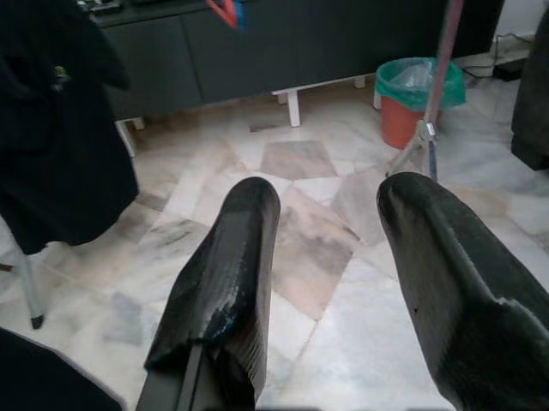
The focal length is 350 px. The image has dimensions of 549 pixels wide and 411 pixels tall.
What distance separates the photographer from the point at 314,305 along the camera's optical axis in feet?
2.78

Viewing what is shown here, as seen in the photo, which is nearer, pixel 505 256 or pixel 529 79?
pixel 505 256

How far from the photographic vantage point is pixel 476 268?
60 mm

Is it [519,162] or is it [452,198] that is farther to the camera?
[519,162]

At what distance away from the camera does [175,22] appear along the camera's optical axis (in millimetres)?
1050

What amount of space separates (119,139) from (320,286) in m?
0.66

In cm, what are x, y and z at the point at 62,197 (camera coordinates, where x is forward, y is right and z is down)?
(82.4, -51.3, -0.6)

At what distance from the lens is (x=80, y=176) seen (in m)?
0.84

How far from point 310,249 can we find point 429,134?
42.9 cm

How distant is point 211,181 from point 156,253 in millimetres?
341

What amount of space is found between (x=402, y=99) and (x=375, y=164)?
230 millimetres

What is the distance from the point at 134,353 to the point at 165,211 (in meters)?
0.48

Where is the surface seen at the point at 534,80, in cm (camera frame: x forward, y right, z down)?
(100.9, 75.7, -34.8)

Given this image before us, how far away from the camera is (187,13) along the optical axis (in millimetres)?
1037

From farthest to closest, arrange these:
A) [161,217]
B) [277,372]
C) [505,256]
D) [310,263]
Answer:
[161,217]
[310,263]
[277,372]
[505,256]

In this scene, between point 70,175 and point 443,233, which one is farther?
point 70,175

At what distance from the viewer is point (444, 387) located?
70 millimetres

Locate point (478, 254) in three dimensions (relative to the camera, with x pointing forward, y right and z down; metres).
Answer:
(0.062, 0.036, 0.010)

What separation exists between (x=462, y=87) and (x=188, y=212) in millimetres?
961

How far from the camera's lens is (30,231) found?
2.676 feet

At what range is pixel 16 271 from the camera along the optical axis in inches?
40.58

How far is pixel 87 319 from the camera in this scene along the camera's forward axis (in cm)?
88.5

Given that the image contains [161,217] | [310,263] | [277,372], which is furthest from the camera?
[161,217]
